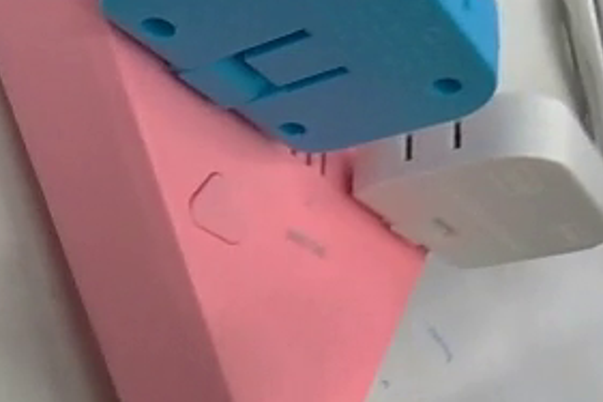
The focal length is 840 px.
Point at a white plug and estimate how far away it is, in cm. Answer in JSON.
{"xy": [507, 183], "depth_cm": 19.7}
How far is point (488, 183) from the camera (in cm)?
19.8
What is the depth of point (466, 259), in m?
0.240
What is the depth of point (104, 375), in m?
0.194
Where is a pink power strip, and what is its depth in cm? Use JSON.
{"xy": [243, 291], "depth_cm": 17.1}
